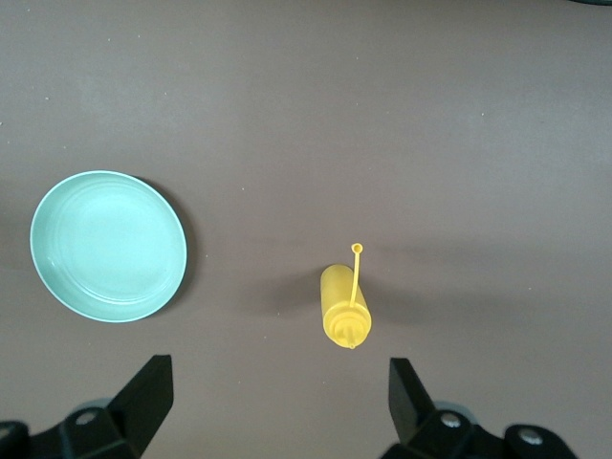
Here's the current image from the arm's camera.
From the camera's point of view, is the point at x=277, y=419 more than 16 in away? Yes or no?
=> Yes.
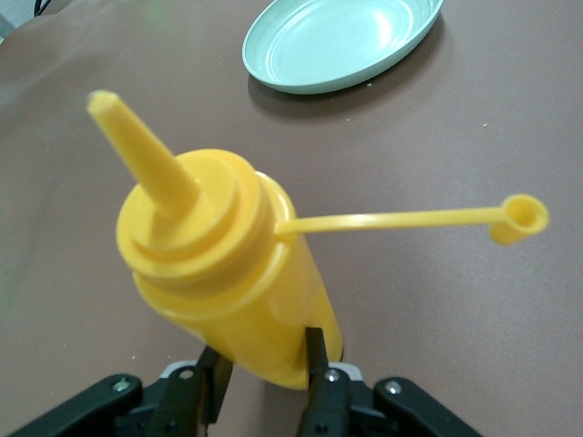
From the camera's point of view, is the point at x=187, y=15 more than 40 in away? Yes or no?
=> No.
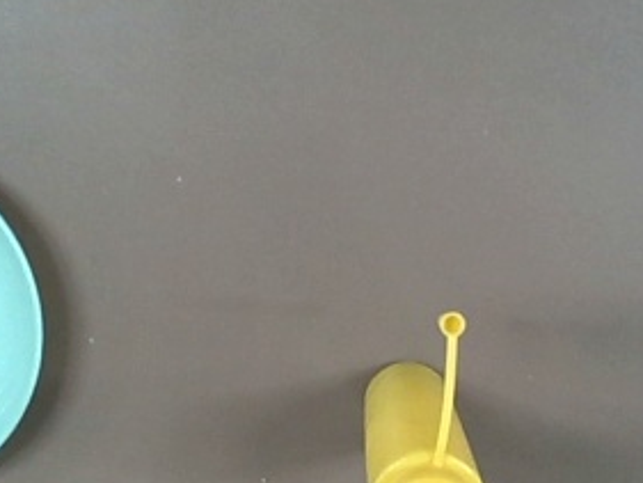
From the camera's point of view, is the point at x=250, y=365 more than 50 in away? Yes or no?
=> No.
